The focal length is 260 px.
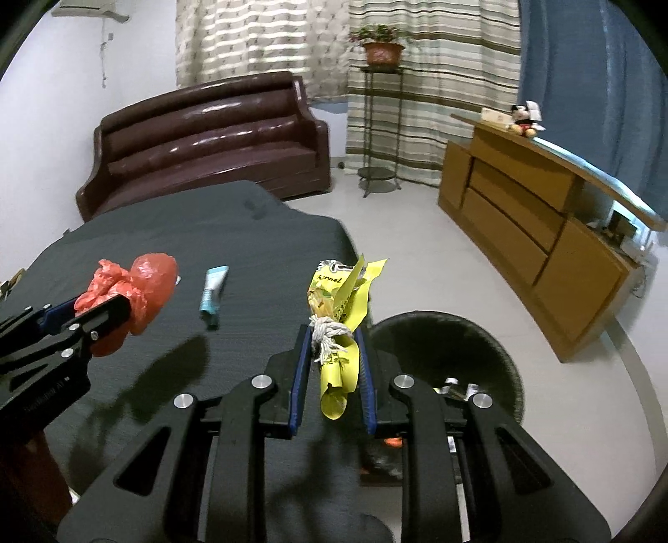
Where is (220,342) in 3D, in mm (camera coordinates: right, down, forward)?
(-95, 59, 191)

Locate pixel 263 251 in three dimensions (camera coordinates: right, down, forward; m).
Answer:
(-0.083, -0.022, 0.288)

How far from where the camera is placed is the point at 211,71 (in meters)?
1.49

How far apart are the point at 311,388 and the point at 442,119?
1.93 metres

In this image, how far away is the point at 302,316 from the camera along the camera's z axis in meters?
0.21

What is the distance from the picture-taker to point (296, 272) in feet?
0.85

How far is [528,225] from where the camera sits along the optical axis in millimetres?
836

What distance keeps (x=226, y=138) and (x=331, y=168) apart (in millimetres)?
962

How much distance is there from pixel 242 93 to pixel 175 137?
0.62 meters

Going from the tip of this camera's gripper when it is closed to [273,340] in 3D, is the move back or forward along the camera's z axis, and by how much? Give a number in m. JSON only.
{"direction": "forward", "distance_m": 0.065}

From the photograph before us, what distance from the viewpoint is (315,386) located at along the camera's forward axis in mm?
164

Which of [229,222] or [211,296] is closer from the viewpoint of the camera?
[211,296]

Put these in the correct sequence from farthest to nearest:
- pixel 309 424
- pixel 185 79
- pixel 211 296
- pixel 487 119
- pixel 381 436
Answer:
pixel 185 79, pixel 487 119, pixel 211 296, pixel 309 424, pixel 381 436

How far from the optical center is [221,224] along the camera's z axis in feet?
1.13

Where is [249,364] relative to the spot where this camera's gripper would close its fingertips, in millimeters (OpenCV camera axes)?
(-66, 33, 47)

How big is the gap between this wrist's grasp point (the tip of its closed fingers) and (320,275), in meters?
0.04

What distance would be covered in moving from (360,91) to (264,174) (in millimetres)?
1032

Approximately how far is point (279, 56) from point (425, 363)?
2280 mm

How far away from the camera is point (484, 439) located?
4.9 cm

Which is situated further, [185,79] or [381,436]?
[185,79]

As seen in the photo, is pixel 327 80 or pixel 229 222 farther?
pixel 327 80

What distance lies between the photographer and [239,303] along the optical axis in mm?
226

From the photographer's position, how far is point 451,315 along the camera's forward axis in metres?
0.33

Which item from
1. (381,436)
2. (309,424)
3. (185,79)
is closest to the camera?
(381,436)

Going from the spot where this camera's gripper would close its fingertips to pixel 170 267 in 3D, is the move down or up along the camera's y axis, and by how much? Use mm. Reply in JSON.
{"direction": "up", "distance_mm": 39}

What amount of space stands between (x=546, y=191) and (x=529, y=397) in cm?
73.0

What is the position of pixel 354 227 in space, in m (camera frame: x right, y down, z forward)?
(0.105, -0.238, 1.419)
